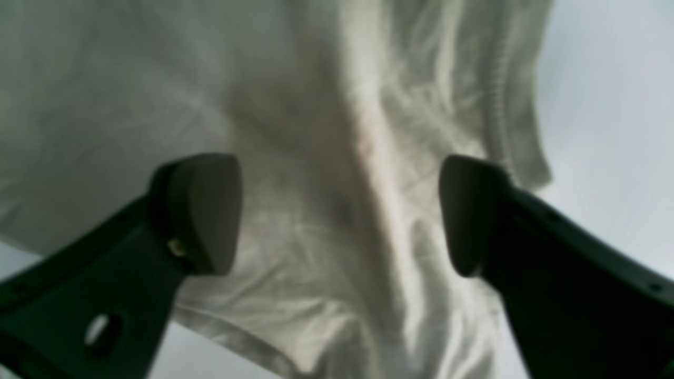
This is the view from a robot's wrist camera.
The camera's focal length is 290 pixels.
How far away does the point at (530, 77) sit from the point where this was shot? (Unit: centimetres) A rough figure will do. 16cm.
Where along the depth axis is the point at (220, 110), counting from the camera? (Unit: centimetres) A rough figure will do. 17cm.
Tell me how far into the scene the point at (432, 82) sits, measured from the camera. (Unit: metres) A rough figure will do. 0.17m.
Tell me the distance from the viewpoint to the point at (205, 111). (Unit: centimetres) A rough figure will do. 17cm.
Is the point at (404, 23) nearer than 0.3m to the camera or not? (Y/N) Y.
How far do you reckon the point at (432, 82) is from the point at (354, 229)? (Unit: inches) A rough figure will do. 4in.
